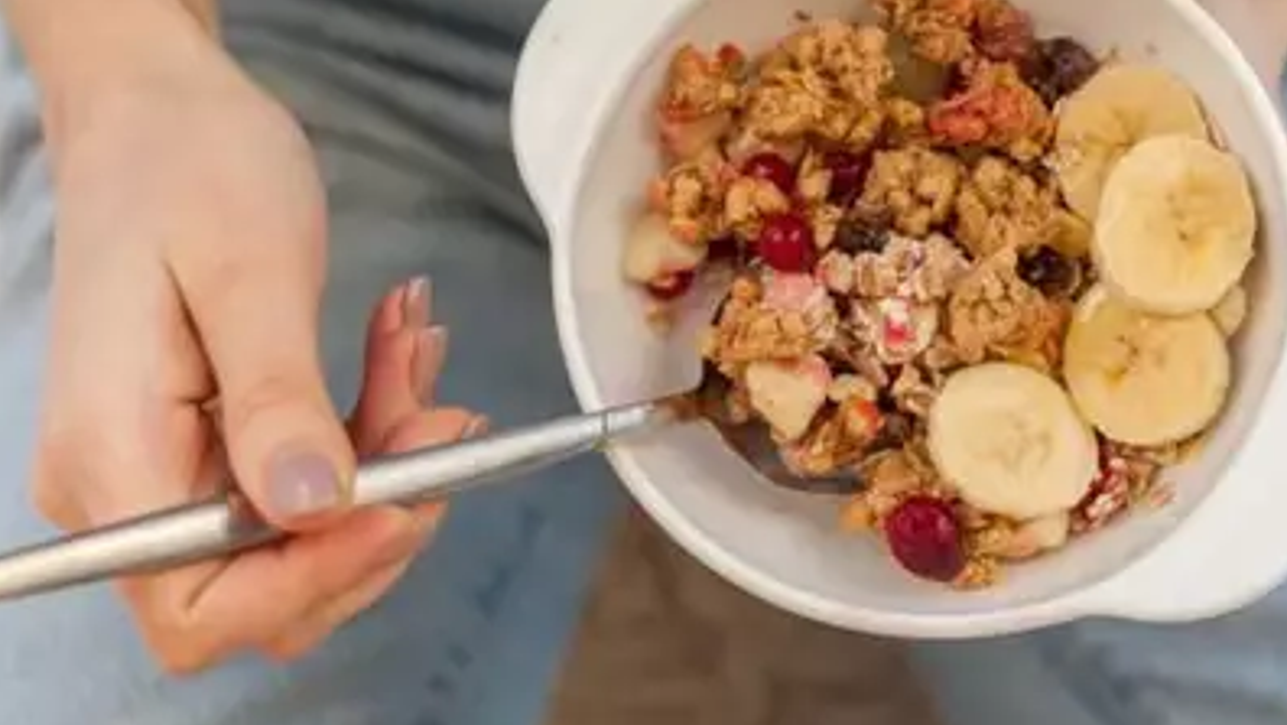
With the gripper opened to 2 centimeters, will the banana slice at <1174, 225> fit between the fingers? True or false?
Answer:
False.
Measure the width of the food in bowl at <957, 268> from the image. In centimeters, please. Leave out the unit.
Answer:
11.7
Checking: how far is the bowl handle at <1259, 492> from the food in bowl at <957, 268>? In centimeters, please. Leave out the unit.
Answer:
6.8
